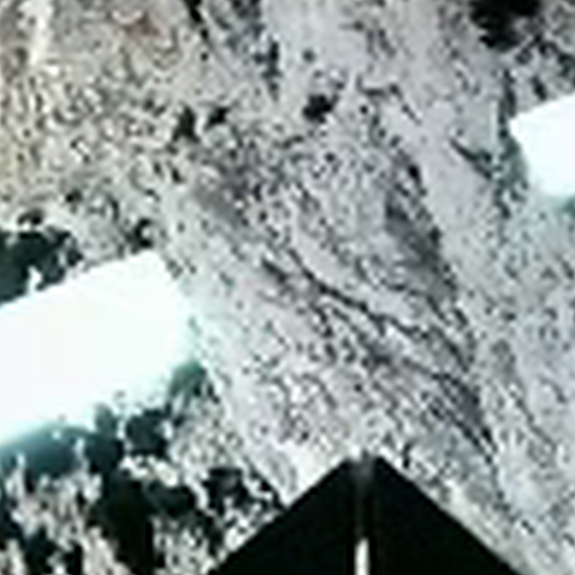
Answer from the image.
Operator: What distance separates the surface at x=103, y=530 from the camera (centimeters)?
Robot: approx. 48.2 centimetres
Operator: I want to know how far the surface at x=103, y=530 is from the surface at x=68, y=139. Answer in centimeters.
Robot: approx. 16.1 centimetres
Operator: What distance is the surface at x=174, y=186 from the camera at (centimeters)?
Robot: approx. 55.6 centimetres
Operator: Depth estimate for the surface at x=68, y=139, please. Answer in centimeters.
Robot: approx. 55.8 centimetres
Operator: What is the depth value of the surface at x=174, y=323 (centimeters)?
Robot: approx. 52.5 centimetres
Operator: Compute the depth of the surface at x=151, y=32 in camera coordinates. Answer in centimeters.
Robot: approx. 59.3 centimetres
Operator: In this picture, how far from the camera is the surface at x=406, y=246 (centimeters)?
Robot: approx. 55.2 centimetres
